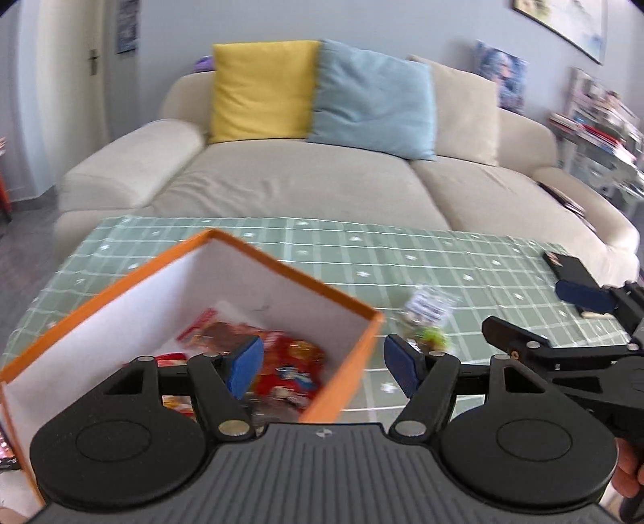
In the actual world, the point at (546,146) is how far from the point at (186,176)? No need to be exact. 1622 mm.
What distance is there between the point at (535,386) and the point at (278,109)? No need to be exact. 1080 mm.
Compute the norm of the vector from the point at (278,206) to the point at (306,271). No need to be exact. 219 mm.
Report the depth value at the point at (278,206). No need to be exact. 613 mm.
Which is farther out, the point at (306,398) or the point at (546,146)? The point at (546,146).
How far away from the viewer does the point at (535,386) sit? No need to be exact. 68 mm.
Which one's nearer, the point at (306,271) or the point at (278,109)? The point at (306,271).
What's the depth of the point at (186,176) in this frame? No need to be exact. 705 mm.
